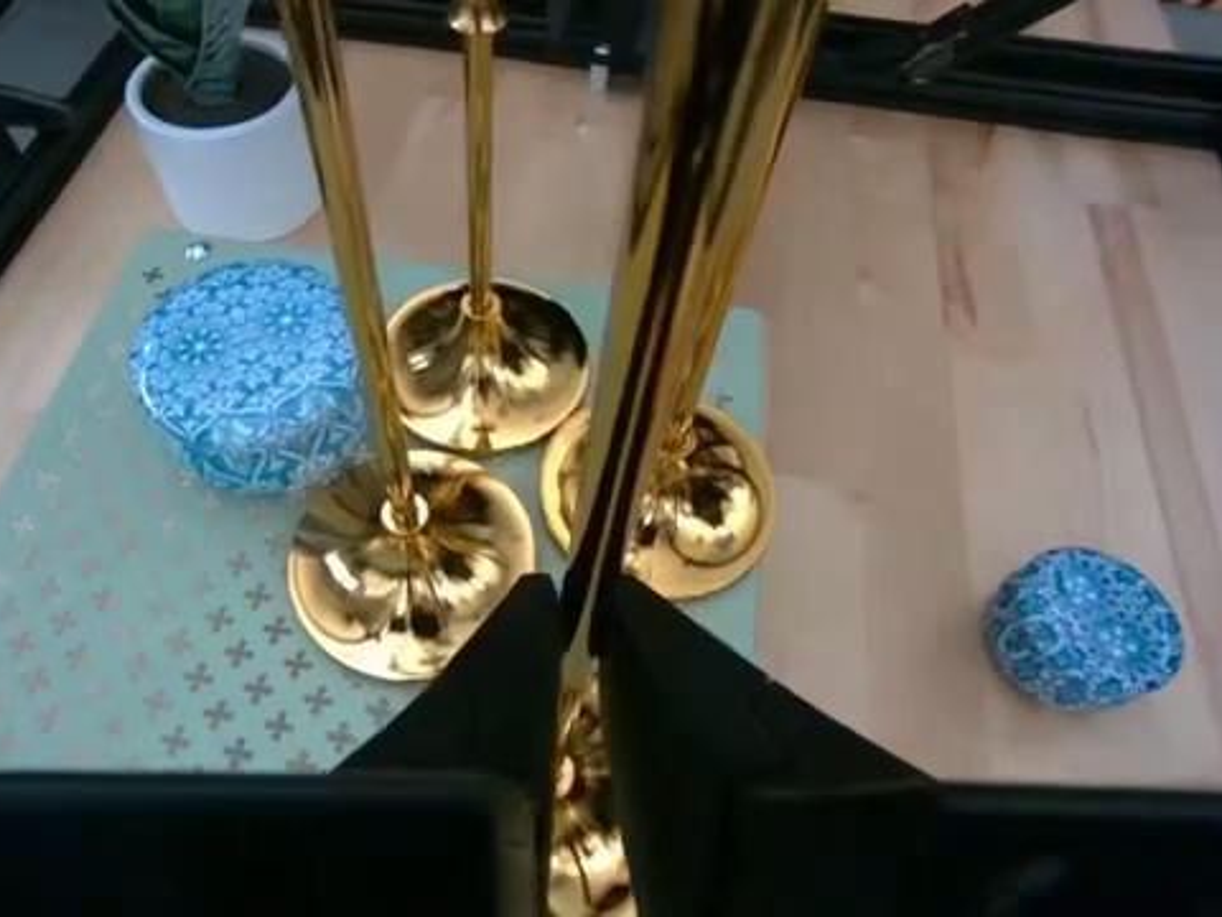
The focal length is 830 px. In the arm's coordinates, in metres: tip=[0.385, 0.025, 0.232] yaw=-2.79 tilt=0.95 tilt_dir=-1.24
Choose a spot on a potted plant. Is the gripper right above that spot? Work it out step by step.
Potted plant: pixel (215, 110)
Going straight down, the gripper lands at: (509, 882)
Error right in the image: about -0.158 m
Error up in the image: about 0.357 m
Image right, in the arm's axes = (cos(yaw), sin(yaw)) = (cos(-2.79), sin(-2.79)) = (-0.939, -0.344)
Image up, in the arm's axes = (-sin(yaw), cos(yaw)) = (0.344, -0.939)
Move = error right * image right + error up * image up = -0.158 * (-0.939, -0.344) + 0.357 * (0.344, -0.939) = (0.271, -0.281) m
Target = tip + move = (0.385, 0.025) + (0.271, -0.281) = (0.656, -0.256) m
Distance to move = sqrt(0.271^2 + (-0.281)^2) = 0.390 m
Lined up (within 0.02 m)? 0.390 >= 0.02, so no
